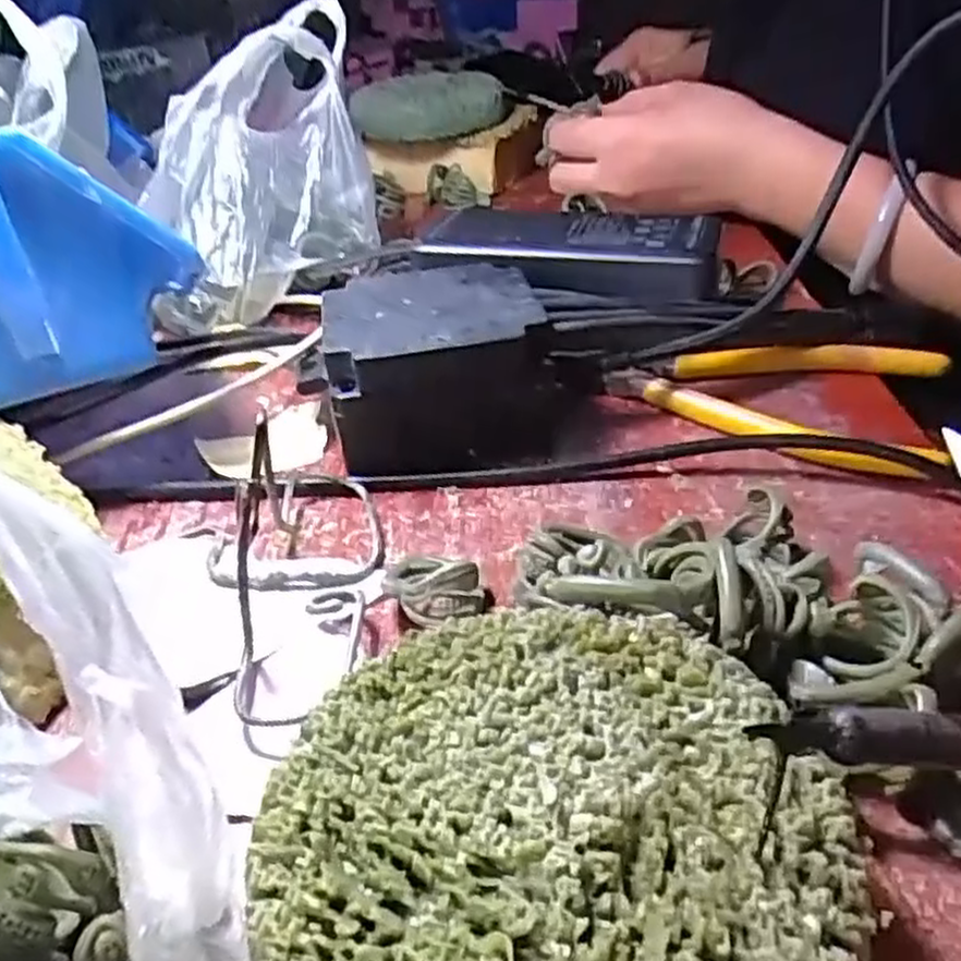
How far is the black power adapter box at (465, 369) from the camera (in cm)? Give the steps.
Edges: (327, 387), (578, 387)
Physical span ≈ 9.4 cm
Span in the image = 578 - 327 = 251 px
Focal length ≈ 850 px
Distance from the camera = focal length · physical span / span in the image = 850 · 9.4 / 251 = 31.8 cm
